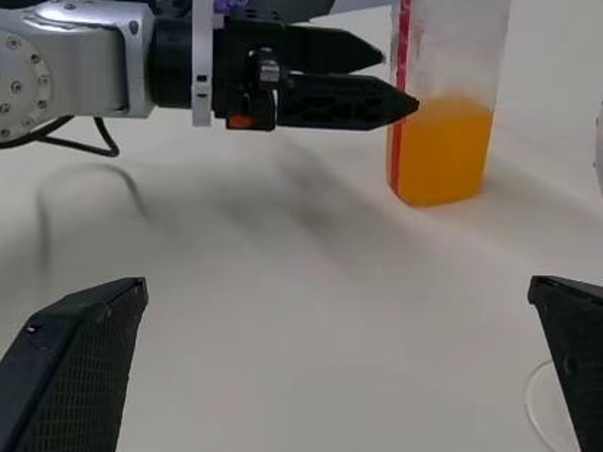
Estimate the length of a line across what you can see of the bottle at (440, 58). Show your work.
True size ~ 5.5 cm
Edge pixels: (396, 54), (500, 64)
Size in pixels = sqrt((500 - 396)**2 + (64 - 54)**2) = 104 px
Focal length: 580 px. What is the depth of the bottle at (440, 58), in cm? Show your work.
Distance from the camera = focal length * true size / size in pixels = 580 * 5.5 / 104 = 30.7 cm
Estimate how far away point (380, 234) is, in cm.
32.6
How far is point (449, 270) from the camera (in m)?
0.296
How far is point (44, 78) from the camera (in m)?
0.285
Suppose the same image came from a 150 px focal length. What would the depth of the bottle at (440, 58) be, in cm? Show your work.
Distance from the camera = focal length * true size / size in pixels = 150 * 5.5 / 104 = 7.9 cm
